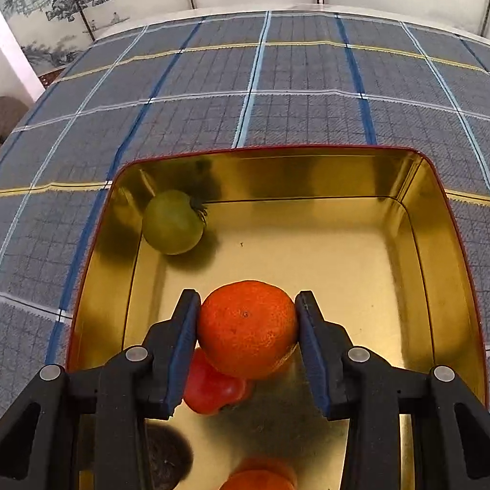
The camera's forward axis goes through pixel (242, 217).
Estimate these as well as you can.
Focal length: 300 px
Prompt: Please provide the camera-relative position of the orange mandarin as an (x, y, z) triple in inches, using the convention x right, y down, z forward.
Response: (0.0, 1.4, 3.7)

